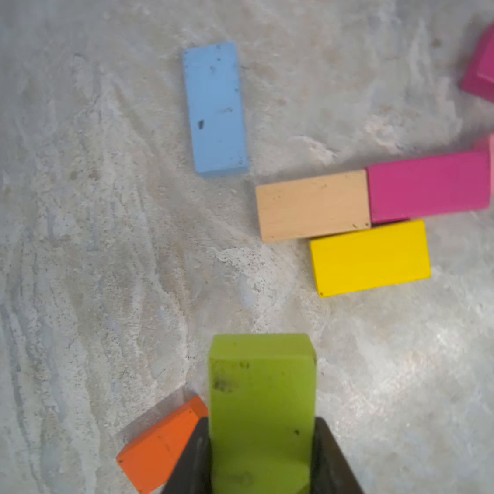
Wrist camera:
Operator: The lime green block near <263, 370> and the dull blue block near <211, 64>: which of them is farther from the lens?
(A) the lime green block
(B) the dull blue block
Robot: B
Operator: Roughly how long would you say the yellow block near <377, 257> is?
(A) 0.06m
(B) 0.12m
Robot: A
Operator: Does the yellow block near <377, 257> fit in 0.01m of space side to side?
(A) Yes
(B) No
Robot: B
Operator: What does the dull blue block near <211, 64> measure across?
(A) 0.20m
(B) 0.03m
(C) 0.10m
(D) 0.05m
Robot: B
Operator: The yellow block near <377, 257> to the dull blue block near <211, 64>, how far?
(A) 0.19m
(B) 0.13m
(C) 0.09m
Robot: B
